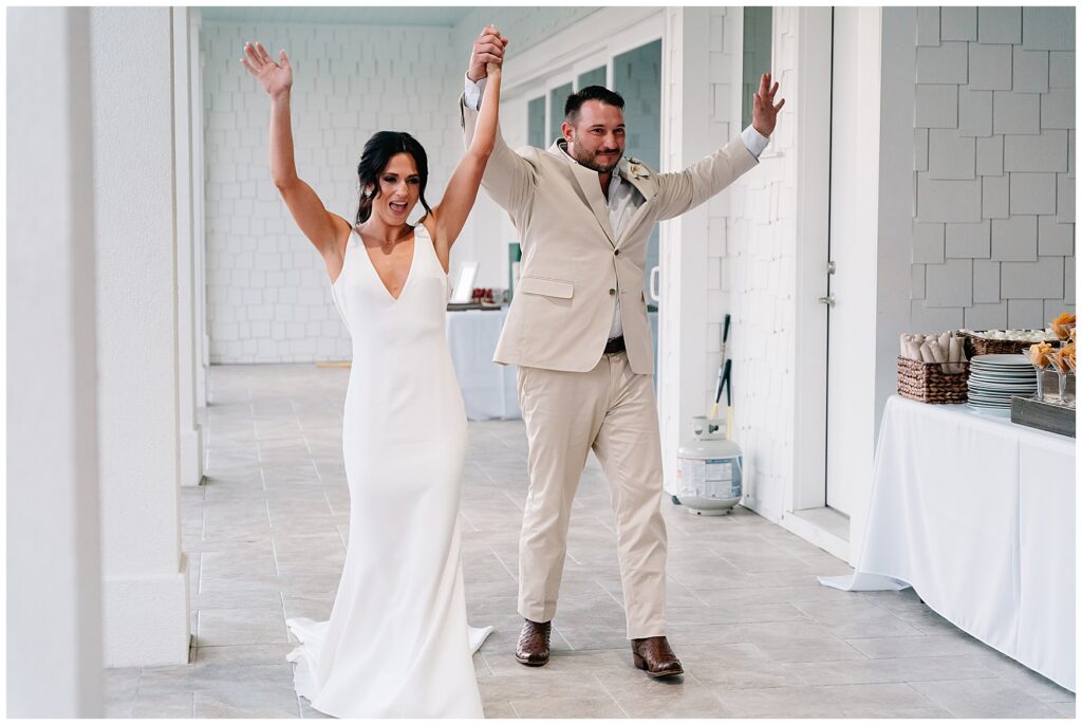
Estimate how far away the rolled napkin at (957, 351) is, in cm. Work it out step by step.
Edge pixels: (957, 336), (955, 372)
Physical size: about 12.5 cm
Apparent size = sqrt((957 - 955)^2 + (372 - 336)^2) = 36 px
Focal length: about 1240 px
Distance from the camera = focal length * physical size / apparent size = 1240 * 12.5 / 36 = 430.6 cm
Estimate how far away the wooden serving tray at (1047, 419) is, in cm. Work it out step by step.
Edge pixels: (1010, 410), (1075, 422)
Physical size: about 19.3 cm
Apparent size = sqrt((1075 - 1010)^2 + (422 - 410)^2) = 66 px
Distance from the camera = focal length * physical size / apparent size = 1240 * 19.3 / 66 = 362.6 cm
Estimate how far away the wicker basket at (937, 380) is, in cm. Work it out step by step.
Edge pixels: (897, 379), (967, 383)
Physical size: about 24.1 cm
Apparent size = sqrt((967 - 897)^2 + (383 - 379)^2) = 70 px
Distance from the camera = focal length * physical size / apparent size = 1240 * 24.1 / 70 = 426.9 cm
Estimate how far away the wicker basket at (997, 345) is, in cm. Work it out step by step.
Edge pixels: (964, 349), (1031, 343)
Physical size: about 23.1 cm
Apparent size = sqrt((1031 - 964)^2 + (349 - 343)^2) = 67 px
Distance from the camera = focal length * physical size / apparent size = 1240 * 23.1 / 67 = 427.5 cm
